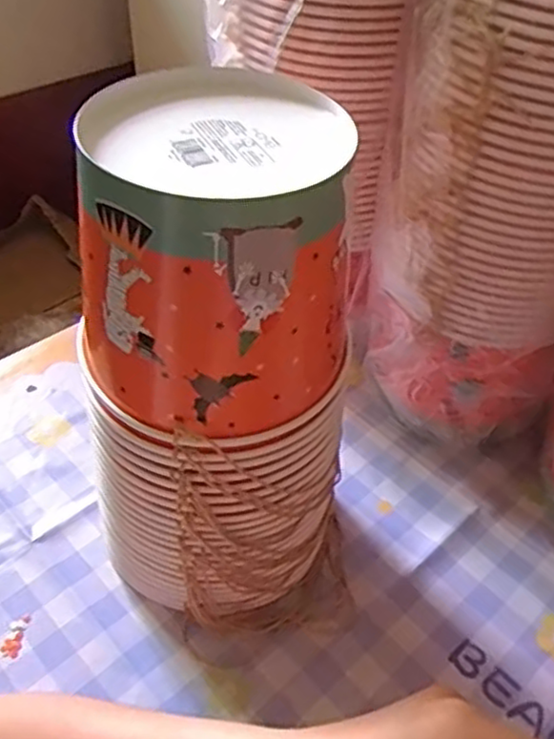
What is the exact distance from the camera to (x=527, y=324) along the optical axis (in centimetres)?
49.9

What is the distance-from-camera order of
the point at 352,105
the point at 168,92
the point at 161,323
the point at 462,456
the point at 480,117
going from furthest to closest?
the point at 462,456
the point at 352,105
the point at 480,117
the point at 168,92
the point at 161,323

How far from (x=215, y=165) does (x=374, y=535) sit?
32.9 centimetres

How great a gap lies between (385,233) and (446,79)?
135 mm

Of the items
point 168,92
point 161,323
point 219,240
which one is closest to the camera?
point 219,240

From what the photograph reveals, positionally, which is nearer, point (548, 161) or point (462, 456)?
point (548, 161)

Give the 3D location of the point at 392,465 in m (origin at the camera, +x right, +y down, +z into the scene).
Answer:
(0.097, 0.081, 0.604)

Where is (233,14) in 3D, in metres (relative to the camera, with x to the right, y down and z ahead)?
(-0.031, -0.248, 0.494)

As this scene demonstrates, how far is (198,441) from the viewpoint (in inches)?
14.60

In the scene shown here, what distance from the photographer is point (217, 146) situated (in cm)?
34.5

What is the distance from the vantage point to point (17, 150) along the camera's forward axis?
1.004m

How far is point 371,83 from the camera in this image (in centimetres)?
49.0

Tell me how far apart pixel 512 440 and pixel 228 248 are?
0.388 meters

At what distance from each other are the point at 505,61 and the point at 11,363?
19.26 inches

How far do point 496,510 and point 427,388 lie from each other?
114mm

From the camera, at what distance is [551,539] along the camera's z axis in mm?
564

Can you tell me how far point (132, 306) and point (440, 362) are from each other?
0.285 meters

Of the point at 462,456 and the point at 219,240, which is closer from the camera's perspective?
the point at 219,240

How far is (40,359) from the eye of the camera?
665mm

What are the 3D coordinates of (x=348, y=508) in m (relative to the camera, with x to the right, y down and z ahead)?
(0.056, 0.109, 0.567)

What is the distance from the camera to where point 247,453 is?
1.262 ft

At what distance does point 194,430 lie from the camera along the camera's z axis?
0.367 meters

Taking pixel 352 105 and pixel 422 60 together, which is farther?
pixel 352 105
